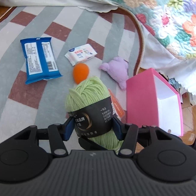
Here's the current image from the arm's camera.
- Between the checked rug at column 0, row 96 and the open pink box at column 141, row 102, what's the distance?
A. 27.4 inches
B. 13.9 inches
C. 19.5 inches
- B
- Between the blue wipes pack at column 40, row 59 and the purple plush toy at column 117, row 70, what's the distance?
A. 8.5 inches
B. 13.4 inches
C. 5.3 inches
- A
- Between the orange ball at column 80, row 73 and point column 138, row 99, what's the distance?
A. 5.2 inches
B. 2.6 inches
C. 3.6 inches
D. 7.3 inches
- D
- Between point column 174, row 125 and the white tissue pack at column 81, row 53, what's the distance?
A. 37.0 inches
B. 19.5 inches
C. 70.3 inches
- B
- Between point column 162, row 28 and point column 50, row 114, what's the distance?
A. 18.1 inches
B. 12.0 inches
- A
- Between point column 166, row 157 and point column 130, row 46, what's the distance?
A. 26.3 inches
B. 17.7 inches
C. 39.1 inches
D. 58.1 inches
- B
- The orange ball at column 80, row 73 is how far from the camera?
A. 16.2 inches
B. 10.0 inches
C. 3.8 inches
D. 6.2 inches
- B
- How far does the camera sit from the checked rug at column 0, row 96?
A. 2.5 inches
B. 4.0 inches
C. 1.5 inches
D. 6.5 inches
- D
